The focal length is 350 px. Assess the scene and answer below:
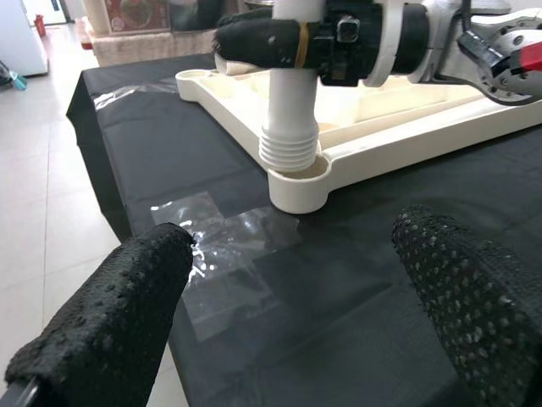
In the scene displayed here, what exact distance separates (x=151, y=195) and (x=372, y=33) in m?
0.261

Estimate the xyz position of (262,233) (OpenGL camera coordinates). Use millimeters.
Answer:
(-9, -27, -303)

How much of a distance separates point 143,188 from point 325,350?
0.848 ft

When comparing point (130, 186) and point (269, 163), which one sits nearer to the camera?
point (269, 163)

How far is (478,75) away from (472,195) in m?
0.142

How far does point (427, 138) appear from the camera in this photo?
35.4cm

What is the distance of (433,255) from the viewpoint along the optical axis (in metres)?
0.081

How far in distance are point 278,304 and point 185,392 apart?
0.081 meters

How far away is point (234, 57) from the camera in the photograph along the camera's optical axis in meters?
0.213

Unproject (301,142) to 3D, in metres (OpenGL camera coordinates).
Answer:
(0.022, 0.048, -0.271)

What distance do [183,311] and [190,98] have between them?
42.3cm

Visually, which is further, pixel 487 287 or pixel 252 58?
pixel 252 58

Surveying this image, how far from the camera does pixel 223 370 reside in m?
0.209

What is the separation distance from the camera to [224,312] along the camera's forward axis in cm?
24.3

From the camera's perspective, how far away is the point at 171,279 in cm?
8.2

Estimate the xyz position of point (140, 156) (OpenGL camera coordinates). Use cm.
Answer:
(-16.9, 5.8, -43.4)

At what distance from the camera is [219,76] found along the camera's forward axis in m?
0.566

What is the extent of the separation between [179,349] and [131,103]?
492mm

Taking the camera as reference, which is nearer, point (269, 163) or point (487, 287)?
point (487, 287)

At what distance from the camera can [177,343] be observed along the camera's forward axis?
0.226m

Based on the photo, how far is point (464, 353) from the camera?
0.070 m

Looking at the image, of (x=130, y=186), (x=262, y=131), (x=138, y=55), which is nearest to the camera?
(x=262, y=131)

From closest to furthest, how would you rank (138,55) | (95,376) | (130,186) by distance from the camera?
(95,376), (130,186), (138,55)
